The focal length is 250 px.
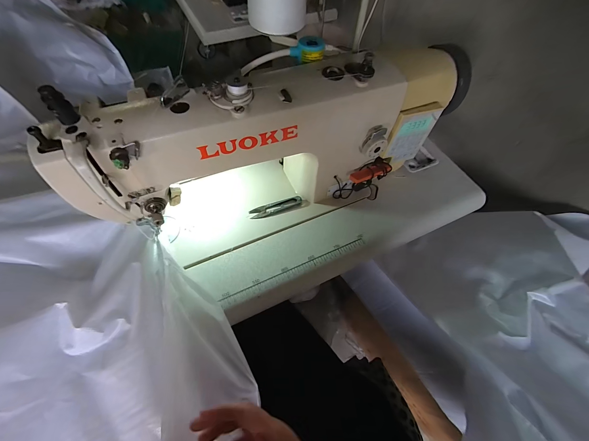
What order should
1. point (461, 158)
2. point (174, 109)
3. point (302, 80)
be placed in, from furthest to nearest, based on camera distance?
point (461, 158)
point (302, 80)
point (174, 109)

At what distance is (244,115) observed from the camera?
29.1 cm

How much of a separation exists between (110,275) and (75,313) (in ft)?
0.200

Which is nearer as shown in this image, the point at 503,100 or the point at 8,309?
the point at 8,309

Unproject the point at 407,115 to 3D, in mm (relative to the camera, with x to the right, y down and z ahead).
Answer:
(174, -162, 387)

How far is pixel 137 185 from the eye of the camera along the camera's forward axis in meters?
0.298

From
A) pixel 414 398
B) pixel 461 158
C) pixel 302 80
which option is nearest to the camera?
pixel 302 80

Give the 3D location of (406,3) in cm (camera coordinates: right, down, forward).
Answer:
(33.5, -65.3, 75.4)

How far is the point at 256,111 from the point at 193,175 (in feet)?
0.374

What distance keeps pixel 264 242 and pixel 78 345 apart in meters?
0.287

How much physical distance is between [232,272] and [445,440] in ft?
3.258

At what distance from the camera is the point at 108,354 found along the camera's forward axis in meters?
0.326

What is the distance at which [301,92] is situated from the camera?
312mm

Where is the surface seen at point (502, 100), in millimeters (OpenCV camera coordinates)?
(553, -320, 667)

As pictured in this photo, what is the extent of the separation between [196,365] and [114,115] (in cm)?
31.5

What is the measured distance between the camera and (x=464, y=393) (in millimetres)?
543

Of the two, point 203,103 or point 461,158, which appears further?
point 461,158

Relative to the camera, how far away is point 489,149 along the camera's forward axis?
715 mm

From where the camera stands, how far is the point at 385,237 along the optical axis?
48.5 cm

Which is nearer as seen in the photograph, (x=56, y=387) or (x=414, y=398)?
(x=56, y=387)

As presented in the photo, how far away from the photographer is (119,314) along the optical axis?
34.6 centimetres

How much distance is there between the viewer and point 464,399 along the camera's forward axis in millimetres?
546

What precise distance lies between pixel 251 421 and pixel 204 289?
0.198 m
